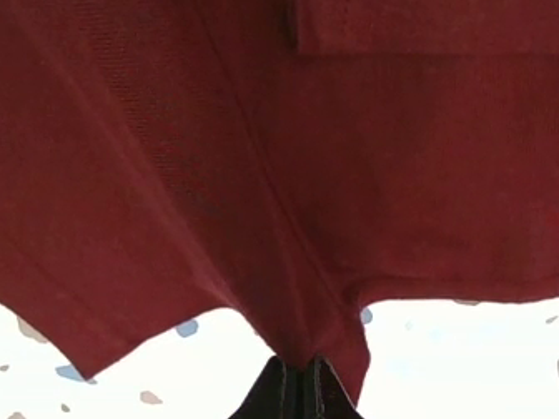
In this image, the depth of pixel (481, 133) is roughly 179 mm.
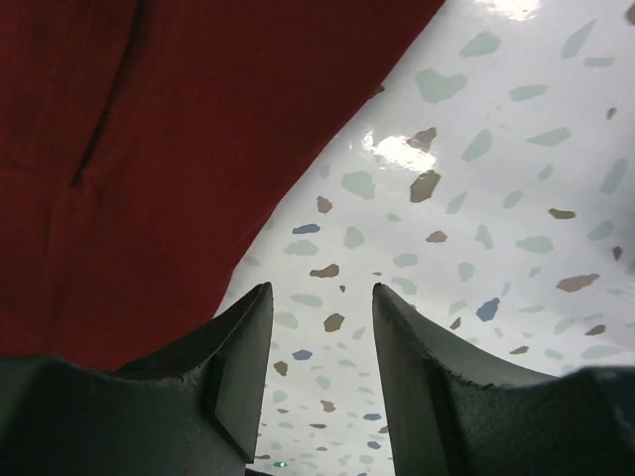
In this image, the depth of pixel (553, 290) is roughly 238 mm.
